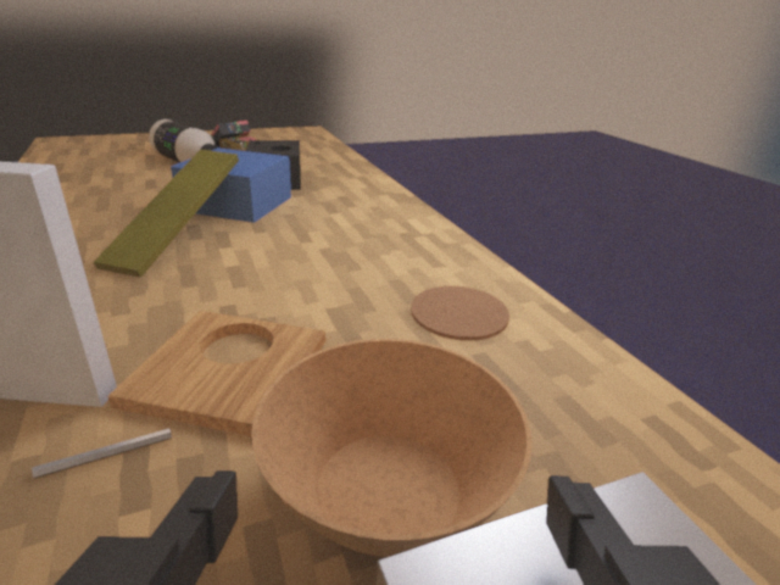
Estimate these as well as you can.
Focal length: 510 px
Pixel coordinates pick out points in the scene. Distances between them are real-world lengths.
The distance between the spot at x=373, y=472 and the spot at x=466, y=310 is 196 millimeters.
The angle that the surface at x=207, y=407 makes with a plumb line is 89 deg.
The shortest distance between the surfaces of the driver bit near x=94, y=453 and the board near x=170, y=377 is 10 millimeters.
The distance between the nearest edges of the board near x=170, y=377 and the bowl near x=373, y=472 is 33 millimeters.
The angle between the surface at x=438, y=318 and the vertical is 90 deg.
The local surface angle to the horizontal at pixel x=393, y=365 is 65 deg.
